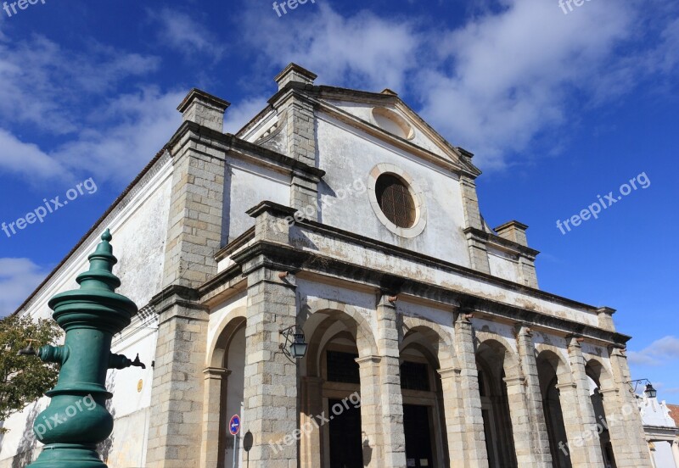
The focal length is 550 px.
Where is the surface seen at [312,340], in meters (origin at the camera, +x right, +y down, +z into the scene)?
(-0.61, 2.42, 12.55)

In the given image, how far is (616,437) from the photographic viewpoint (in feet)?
50.4

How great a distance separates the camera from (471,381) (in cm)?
1184

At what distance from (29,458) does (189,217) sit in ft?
39.4

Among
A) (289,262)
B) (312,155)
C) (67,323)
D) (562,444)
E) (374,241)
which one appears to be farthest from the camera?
(562,444)

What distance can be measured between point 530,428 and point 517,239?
8653 millimetres

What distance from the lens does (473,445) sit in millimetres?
11148

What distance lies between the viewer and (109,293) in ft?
12.3

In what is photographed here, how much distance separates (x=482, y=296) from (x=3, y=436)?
66.6ft

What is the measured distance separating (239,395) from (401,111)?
10503 mm

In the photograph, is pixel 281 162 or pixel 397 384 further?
pixel 281 162

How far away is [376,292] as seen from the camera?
36.2 feet

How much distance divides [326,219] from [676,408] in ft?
76.6

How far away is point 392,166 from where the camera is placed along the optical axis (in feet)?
54.0

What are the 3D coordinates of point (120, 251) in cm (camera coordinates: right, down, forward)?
(-618, 49, 1556)

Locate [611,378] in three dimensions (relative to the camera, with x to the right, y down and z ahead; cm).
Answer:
(800, 426, 1625)

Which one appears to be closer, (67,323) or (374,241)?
(67,323)

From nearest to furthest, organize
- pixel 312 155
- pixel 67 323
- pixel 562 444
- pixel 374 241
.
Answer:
pixel 67 323 < pixel 374 241 < pixel 312 155 < pixel 562 444

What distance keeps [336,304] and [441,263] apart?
3372 mm

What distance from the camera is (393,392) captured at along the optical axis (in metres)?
10.3

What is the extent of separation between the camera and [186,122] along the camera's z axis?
40.6 feet

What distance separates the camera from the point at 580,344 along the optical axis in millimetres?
15594

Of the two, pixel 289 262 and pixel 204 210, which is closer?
pixel 289 262
